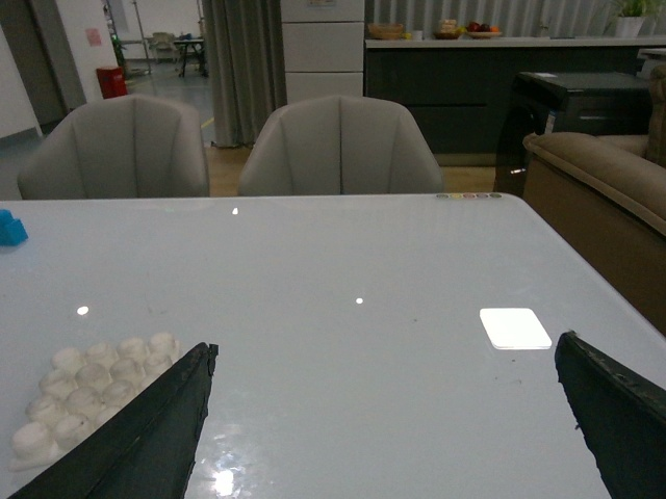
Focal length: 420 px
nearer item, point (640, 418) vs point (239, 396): point (640, 418)
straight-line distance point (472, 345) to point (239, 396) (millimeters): 271
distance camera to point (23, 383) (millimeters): 445
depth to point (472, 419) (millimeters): 397
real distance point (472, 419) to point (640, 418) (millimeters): 357
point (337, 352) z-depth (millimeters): 481
